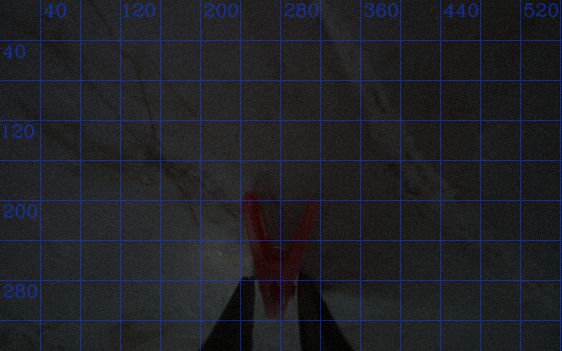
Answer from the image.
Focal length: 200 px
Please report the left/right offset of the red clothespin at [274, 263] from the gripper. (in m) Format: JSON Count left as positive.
{"left_m": 0.002}
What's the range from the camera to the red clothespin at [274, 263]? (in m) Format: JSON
{"answer_m": 0.082}
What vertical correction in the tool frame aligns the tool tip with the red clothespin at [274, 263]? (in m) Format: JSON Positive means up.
{"up_m": 0.020}
